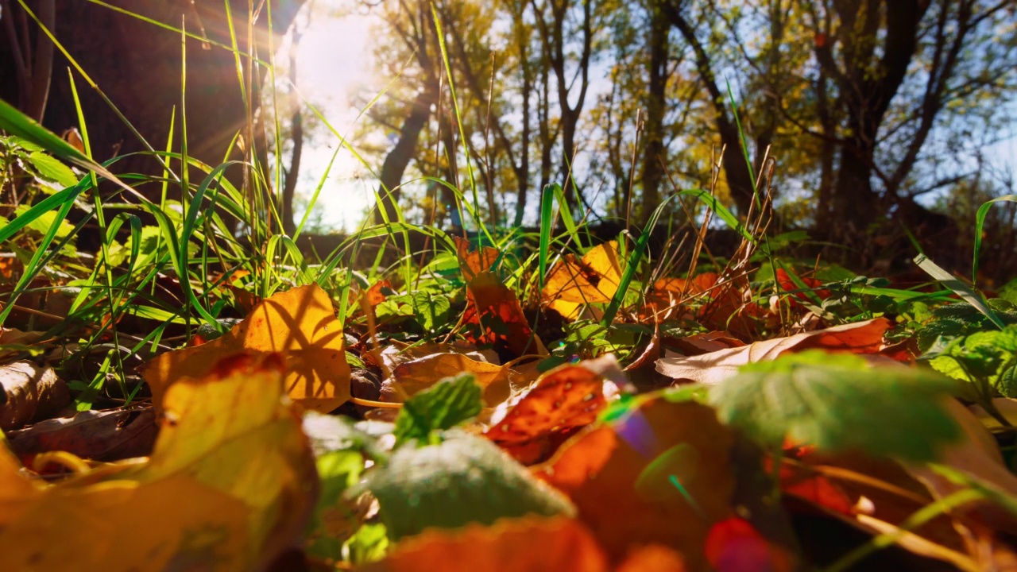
Work out how far the dead leaf on ground at pixel x=775, y=348 is from the camera's viewpoint. In millimeters, please. Roughly is fine.
232mm
How far is the yellow tree leaves at pixel x=271, y=334 located from the dead leaf on ground at pixel x=775, y=348 in millimeters? Roughly is fine.
189mm
Distance of the yellow tree leaves at pixel x=271, y=334 from the lens in millimeters? Roughly is fine.
251mm
